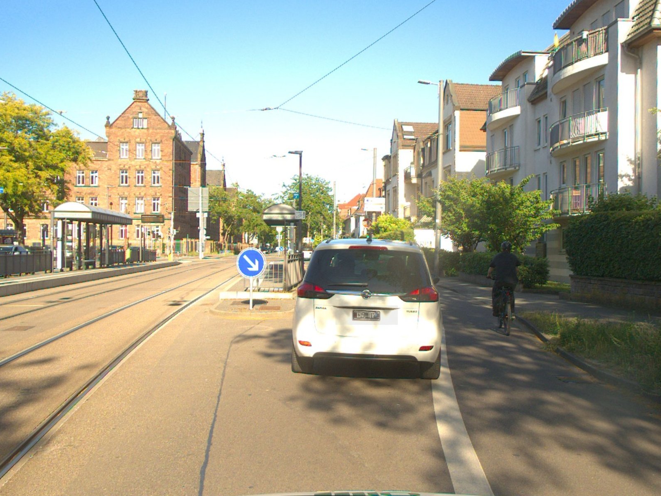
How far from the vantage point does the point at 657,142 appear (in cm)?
2362

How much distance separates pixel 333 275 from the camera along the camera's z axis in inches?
300

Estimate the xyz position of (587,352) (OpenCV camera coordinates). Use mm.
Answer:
(3756, 1460, 9753)

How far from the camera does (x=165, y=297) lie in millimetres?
19994

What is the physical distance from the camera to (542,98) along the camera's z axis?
33.2 m

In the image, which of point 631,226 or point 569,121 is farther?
point 569,121

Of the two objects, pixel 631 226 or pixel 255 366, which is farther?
pixel 631 226

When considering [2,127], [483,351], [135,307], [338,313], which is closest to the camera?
[338,313]

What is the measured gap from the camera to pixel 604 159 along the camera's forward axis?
1021 inches

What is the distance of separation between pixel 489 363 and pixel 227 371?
3.68 meters

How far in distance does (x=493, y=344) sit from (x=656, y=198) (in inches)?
610

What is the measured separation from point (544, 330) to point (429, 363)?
5.44 m

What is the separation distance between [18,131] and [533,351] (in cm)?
5544

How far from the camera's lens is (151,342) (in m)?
10.6

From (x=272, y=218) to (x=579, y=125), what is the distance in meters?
14.0

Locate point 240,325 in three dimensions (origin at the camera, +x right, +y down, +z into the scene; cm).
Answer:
(-171, 142, 1274)

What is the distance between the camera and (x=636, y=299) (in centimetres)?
1578

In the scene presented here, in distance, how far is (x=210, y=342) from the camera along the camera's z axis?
1085cm

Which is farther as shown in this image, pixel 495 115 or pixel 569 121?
pixel 495 115

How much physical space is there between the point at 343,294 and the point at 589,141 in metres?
21.8

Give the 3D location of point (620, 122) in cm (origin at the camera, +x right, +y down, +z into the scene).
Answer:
(1081, -445, 2482)

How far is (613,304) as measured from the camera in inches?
658

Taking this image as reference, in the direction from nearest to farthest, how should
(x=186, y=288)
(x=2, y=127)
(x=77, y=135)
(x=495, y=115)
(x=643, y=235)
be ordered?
1. (x=643, y=235)
2. (x=186, y=288)
3. (x=495, y=115)
4. (x=2, y=127)
5. (x=77, y=135)
